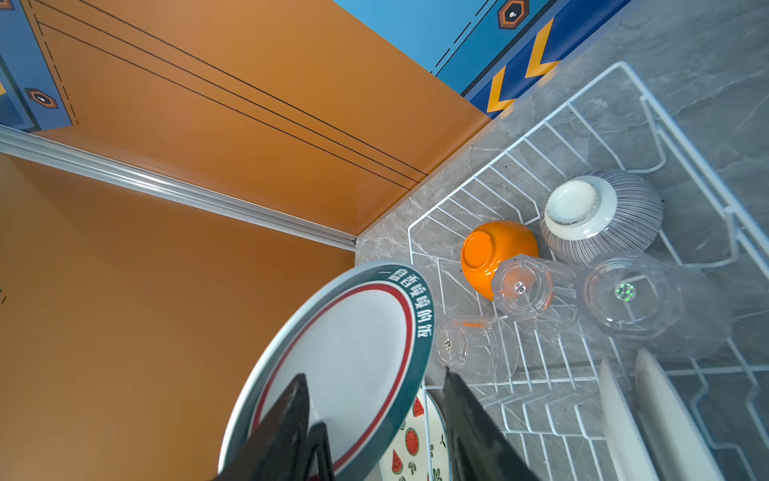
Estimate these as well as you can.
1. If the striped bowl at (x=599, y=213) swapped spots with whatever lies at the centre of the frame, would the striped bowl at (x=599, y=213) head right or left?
Left.
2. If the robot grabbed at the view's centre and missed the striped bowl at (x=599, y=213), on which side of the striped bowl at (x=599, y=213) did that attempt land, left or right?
Left.
